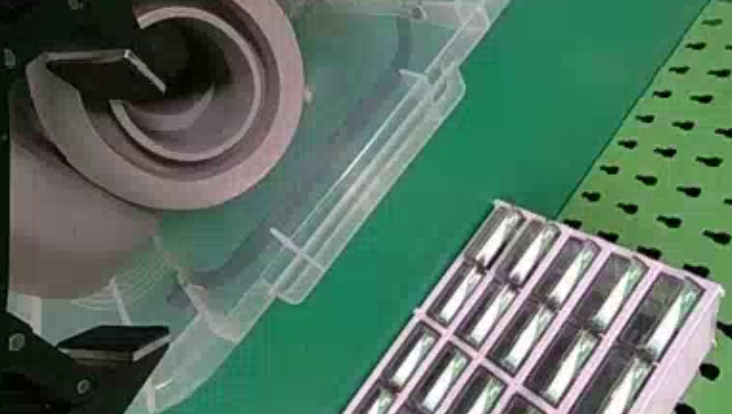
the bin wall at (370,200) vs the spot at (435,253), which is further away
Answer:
The spot at (435,253)
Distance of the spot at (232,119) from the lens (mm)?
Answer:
179 mm
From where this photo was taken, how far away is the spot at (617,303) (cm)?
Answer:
36.9 cm
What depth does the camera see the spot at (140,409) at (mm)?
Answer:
151 mm
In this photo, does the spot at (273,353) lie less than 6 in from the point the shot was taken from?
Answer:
No
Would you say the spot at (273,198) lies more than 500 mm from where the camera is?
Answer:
No
